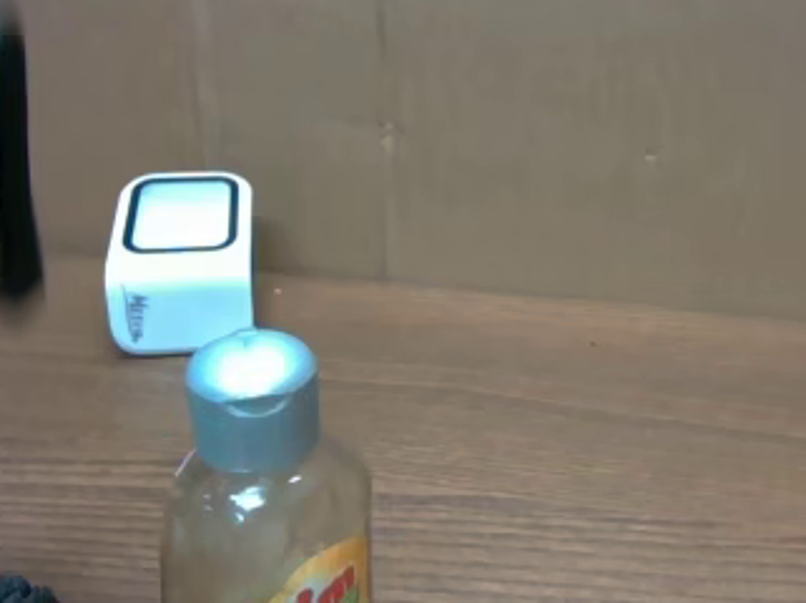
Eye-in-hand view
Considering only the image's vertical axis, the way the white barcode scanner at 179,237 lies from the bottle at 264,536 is up.
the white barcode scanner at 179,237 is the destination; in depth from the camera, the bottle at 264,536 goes farther
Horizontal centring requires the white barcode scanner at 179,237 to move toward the right.
